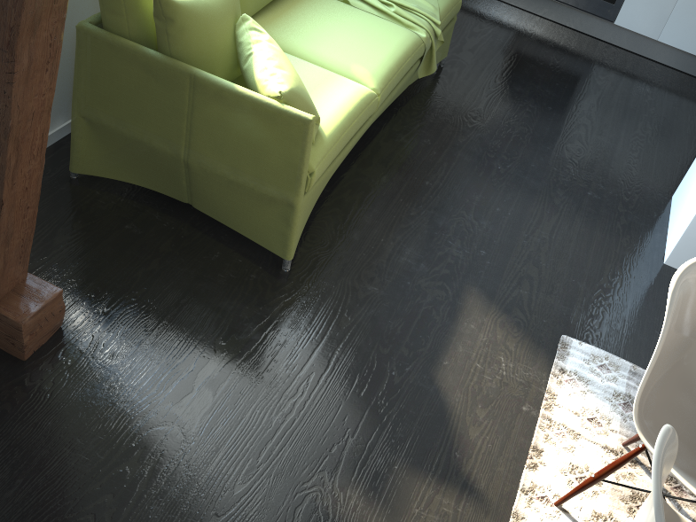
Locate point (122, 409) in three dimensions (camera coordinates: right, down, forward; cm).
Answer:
(-63, 42, 222)

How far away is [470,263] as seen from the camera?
3070 millimetres

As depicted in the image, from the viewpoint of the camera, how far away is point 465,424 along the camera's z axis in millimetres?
2443

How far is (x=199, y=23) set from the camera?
2.53 m

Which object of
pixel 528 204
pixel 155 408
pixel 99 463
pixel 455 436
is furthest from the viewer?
pixel 528 204

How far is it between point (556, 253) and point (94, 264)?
1818 millimetres

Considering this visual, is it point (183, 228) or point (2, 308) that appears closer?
point (2, 308)

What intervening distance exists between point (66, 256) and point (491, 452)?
151 cm

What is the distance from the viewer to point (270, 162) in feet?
8.46

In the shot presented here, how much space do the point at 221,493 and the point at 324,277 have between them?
3.13ft

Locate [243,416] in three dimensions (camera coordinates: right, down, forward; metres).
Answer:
(-0.30, 0.45, 2.28)

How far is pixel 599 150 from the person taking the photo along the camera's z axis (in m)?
4.04

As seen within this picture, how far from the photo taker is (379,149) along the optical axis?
3558 millimetres

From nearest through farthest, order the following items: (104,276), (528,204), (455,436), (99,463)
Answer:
1. (99,463)
2. (455,436)
3. (104,276)
4. (528,204)

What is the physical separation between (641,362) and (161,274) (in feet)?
5.72

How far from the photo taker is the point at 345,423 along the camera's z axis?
7.70 feet

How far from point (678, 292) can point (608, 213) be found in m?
1.78

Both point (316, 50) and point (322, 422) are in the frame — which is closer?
point (322, 422)

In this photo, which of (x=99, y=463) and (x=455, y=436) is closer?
(x=99, y=463)

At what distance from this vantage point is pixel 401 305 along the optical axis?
2.80m

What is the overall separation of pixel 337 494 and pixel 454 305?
951mm

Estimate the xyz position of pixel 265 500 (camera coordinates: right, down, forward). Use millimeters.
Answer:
(-219, 637, 2095)

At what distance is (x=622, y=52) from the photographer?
5.16 m
